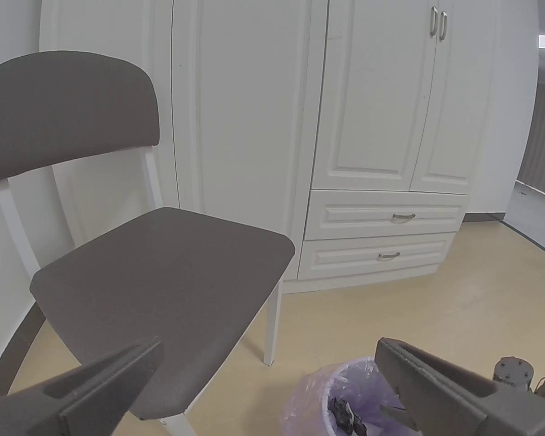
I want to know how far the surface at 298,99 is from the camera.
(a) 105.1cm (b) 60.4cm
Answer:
b
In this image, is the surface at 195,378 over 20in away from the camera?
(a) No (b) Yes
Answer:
a
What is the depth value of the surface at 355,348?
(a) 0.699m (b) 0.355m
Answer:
a
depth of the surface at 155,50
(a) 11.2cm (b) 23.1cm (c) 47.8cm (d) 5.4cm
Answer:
c
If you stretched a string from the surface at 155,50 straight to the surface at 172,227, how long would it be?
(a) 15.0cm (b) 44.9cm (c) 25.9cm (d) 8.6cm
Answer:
b
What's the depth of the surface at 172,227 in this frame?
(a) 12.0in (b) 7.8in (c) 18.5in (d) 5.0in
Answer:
c
